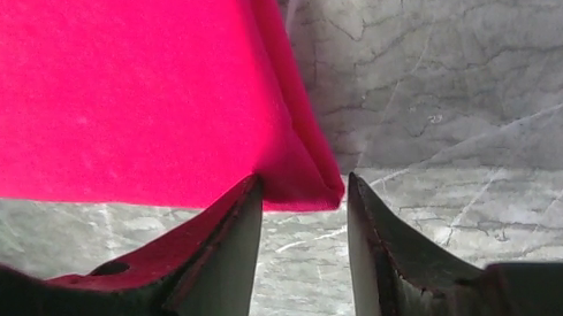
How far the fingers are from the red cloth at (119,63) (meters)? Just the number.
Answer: 0.068
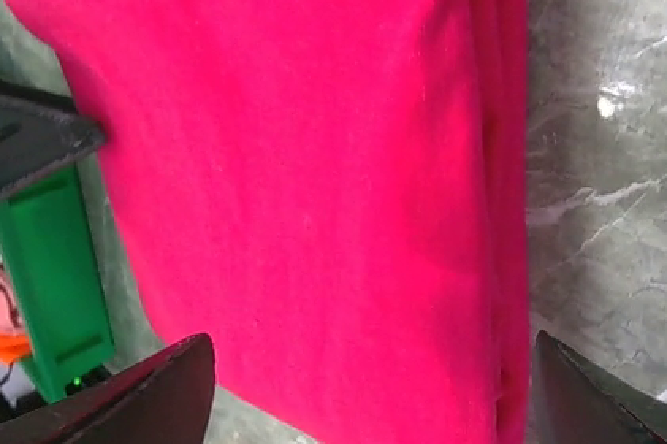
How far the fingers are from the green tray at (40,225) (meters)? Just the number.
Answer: 0.349
